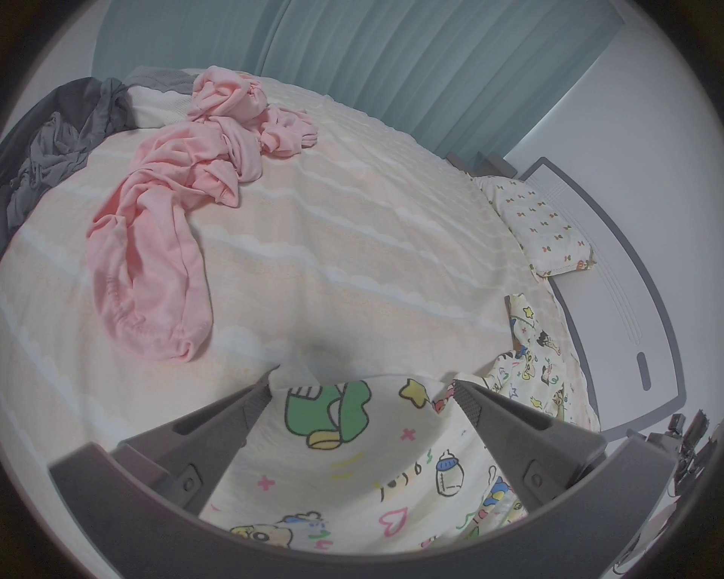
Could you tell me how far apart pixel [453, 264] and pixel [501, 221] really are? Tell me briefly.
Around 27.3 inches.

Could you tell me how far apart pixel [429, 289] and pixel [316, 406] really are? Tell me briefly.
Around 6.6 inches.

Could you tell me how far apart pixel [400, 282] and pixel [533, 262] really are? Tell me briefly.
Around 29.3 inches.

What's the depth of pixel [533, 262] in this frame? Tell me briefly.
23.3 inches.

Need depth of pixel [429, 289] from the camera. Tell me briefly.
8.3 inches.

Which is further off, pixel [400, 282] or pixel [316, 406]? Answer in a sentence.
That's pixel [400, 282].

